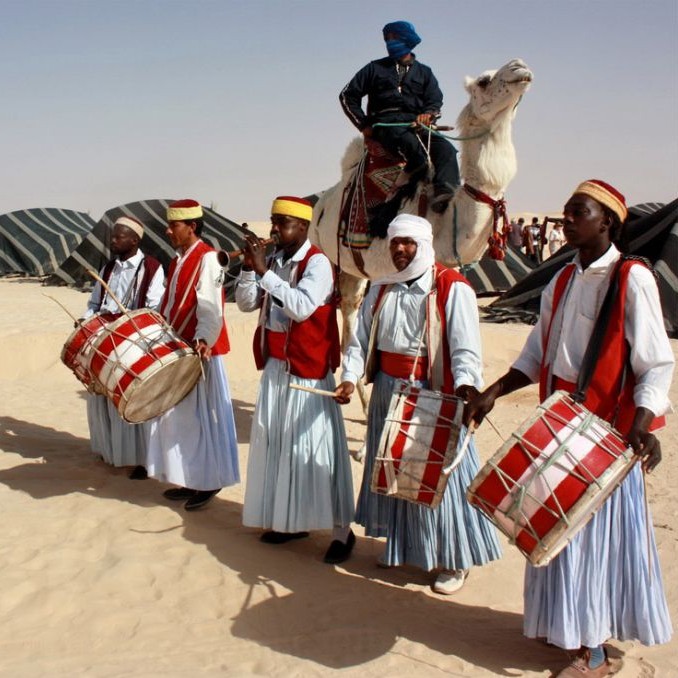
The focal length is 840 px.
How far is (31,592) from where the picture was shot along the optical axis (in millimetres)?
4027

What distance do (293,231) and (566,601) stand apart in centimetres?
230

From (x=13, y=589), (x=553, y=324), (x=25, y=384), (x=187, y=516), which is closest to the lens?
(x=553, y=324)

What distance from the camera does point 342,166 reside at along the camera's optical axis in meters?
7.95

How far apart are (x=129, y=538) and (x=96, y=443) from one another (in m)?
1.58

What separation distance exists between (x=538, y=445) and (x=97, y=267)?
15.1m

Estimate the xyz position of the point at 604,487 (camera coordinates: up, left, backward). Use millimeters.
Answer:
(-516, -922, -2902)

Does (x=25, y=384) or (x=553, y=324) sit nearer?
(x=553, y=324)

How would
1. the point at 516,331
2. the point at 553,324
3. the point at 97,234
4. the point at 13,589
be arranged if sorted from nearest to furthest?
the point at 553,324 → the point at 13,589 → the point at 516,331 → the point at 97,234

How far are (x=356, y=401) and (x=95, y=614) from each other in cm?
511

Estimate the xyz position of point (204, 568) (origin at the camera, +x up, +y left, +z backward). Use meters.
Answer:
(-1.19, 0.70, -4.35)

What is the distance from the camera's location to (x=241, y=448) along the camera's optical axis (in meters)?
7.12

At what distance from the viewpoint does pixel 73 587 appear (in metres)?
4.09

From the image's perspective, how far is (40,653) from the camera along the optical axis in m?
3.51

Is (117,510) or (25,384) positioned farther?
(25,384)

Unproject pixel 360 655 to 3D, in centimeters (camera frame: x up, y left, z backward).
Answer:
(-134, -9, -355)

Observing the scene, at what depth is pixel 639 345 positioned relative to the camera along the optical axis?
10.1 ft

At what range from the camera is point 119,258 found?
5.95 metres

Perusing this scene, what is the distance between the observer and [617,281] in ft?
10.3

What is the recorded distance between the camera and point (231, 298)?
14.7 metres

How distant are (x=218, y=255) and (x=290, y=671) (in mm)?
2300

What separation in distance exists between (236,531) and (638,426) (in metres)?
2.66

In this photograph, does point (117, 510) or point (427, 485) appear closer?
point (427, 485)
